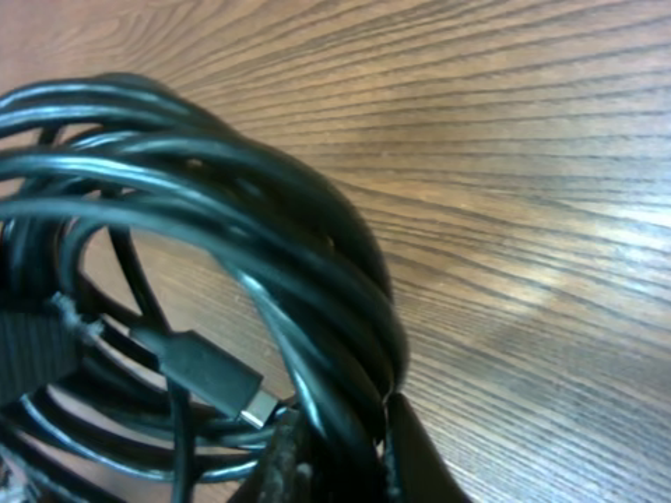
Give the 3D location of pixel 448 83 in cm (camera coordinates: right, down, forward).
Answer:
(5.6, -8.3, 21.9)

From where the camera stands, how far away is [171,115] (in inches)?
3.37

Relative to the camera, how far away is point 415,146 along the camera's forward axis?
0.754 feet

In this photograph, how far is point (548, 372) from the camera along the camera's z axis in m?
0.19

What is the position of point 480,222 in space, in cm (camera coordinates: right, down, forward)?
(6.8, -1.3, 20.7)

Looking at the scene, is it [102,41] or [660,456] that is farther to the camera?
[102,41]

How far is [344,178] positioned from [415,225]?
2.17 inches

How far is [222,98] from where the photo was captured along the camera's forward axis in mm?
335

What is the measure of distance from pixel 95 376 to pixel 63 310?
22 millimetres

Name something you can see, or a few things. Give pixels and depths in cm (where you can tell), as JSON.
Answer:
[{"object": "silver-tipped plug", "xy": [227, 380], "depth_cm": 10.4}, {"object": "glossy black round cables", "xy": [217, 196]}]

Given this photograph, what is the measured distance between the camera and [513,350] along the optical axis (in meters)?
0.20

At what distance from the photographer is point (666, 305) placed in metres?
0.16

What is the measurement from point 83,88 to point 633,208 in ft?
0.59

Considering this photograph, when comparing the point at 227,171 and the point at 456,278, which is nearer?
the point at 227,171

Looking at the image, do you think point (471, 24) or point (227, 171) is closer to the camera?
point (227, 171)

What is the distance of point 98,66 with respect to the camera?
1.532ft

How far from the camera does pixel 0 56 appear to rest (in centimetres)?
67.1
